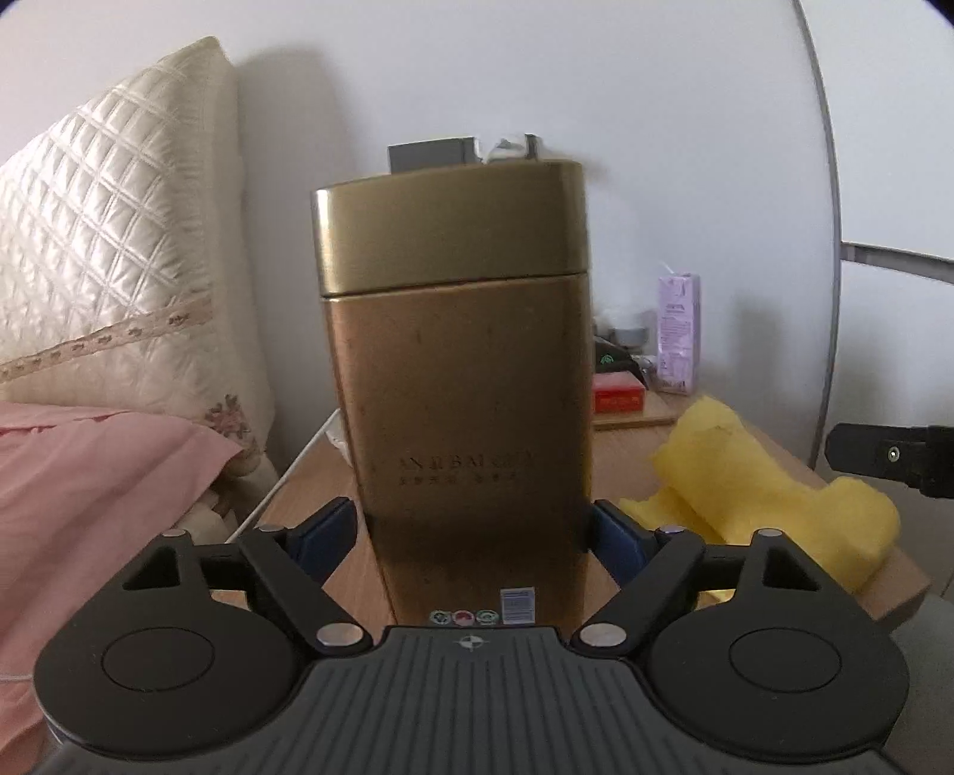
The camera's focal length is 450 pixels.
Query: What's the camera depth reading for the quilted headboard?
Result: 355 mm
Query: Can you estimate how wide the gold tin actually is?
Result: 65 mm
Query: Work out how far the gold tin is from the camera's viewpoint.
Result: 109 mm
